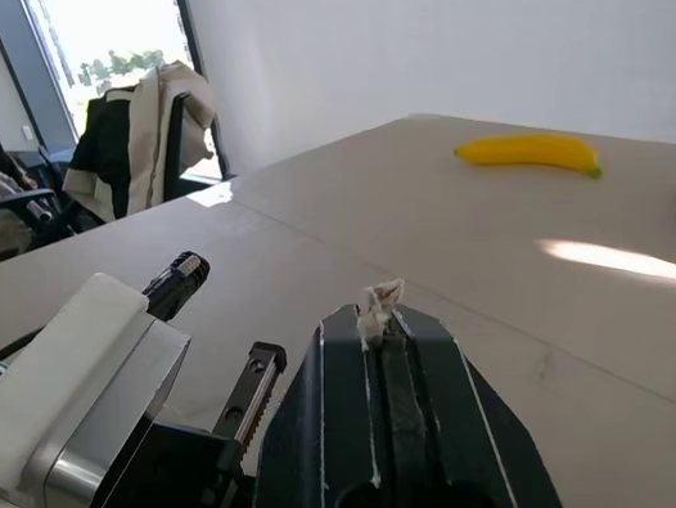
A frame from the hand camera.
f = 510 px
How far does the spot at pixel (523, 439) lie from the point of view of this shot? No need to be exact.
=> 62 mm
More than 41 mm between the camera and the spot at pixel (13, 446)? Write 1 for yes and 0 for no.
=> 1
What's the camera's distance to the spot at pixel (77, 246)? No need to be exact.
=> 598 mm
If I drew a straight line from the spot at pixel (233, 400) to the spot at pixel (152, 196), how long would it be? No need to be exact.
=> 957 mm
